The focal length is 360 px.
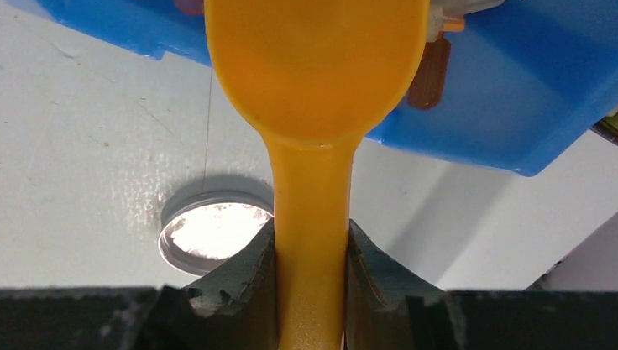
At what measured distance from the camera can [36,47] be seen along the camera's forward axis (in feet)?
0.534

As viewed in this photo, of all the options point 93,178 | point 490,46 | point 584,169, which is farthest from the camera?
point 584,169

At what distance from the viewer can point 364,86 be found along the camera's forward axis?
0.311 ft

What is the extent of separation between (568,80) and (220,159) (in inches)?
7.04

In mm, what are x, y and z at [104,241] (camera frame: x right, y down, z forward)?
(-143, 46, 251)

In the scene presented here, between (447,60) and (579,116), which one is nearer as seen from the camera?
(579,116)

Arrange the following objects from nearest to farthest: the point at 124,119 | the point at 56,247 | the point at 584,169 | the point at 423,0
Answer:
the point at 423,0 < the point at 124,119 < the point at 56,247 < the point at 584,169

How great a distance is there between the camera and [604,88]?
99 millimetres

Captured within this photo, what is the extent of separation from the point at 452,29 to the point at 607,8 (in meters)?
0.044

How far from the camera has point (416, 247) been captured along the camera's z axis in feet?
1.128

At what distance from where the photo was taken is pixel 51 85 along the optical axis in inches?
6.89

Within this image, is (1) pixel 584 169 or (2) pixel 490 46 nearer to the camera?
(2) pixel 490 46

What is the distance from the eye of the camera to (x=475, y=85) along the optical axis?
0.131 meters

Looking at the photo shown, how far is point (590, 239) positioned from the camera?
0.478m

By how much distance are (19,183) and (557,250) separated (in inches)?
20.19

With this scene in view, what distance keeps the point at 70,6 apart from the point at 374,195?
0.222 metres

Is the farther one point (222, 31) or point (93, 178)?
point (93, 178)

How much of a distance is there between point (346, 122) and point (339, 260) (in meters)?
0.042

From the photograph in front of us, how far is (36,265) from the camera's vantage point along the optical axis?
253mm

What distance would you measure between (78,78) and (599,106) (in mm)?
210

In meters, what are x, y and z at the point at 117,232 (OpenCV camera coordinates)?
(-0.132, 0.040, 0.248)

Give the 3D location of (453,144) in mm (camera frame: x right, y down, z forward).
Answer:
(55, -11, 136)

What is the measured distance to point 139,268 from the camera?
278mm
